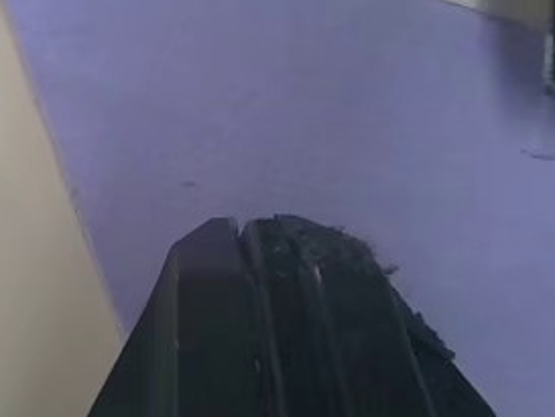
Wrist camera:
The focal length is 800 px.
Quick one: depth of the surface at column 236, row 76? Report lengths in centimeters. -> about 10.4 cm
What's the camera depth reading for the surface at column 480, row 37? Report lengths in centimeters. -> about 10.8 cm
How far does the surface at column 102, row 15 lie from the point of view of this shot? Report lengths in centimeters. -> about 10.7 cm
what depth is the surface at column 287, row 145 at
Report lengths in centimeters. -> about 10.1 cm
